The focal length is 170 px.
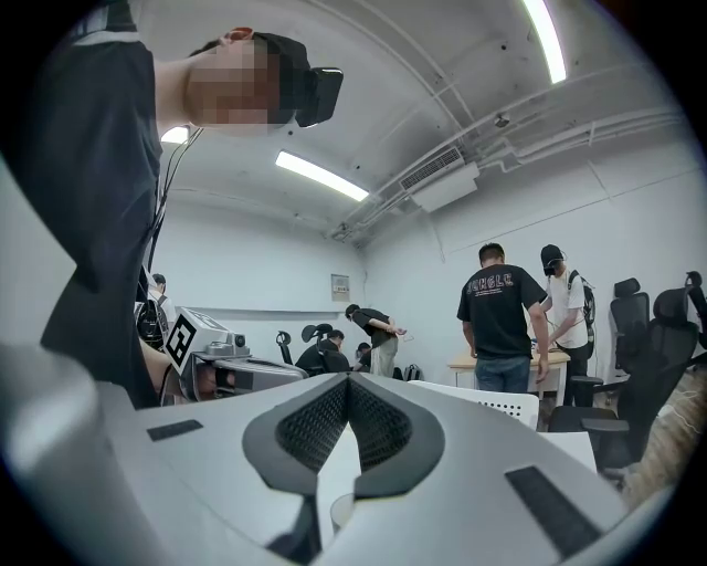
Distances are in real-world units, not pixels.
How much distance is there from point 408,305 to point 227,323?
3.122 metres

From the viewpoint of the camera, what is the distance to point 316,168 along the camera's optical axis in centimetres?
163.0

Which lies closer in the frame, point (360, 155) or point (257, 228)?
point (360, 155)

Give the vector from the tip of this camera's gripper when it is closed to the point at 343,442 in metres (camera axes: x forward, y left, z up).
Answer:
(0.362, 0.019, -0.487)

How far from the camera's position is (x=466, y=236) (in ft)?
7.466

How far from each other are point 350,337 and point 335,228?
2312 millimetres

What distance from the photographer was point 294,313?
2936 mm

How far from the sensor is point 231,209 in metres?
2.397

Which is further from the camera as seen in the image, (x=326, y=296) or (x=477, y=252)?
(x=326, y=296)

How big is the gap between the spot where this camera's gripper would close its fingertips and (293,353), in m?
3.045

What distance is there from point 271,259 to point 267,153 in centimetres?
167.6

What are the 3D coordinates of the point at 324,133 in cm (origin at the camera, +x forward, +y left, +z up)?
(167.9, 33.6, 199.8)

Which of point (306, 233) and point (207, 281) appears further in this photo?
point (306, 233)

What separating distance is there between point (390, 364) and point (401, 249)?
7.300ft

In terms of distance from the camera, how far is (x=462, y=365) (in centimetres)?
127.7

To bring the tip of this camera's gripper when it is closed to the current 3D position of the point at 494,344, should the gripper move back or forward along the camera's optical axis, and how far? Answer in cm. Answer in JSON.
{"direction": "forward", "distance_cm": 77.6}

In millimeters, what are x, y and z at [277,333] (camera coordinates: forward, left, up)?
(2688, 1240, -752)

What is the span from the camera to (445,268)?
100.26 inches

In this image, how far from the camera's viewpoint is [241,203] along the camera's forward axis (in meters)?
2.327

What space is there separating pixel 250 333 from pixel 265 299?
611 millimetres

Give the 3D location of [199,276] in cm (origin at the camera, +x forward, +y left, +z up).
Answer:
(202.0, 227.2, 18.6)

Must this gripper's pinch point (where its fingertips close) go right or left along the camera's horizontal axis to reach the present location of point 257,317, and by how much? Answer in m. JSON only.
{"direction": "left", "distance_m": 1.514}

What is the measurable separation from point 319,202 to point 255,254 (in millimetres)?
1477

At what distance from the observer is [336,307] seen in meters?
3.414

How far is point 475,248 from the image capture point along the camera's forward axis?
2.170m

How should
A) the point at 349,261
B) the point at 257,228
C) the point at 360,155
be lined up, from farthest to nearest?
the point at 349,261, the point at 257,228, the point at 360,155

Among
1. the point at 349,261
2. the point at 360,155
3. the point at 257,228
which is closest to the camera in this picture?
the point at 360,155
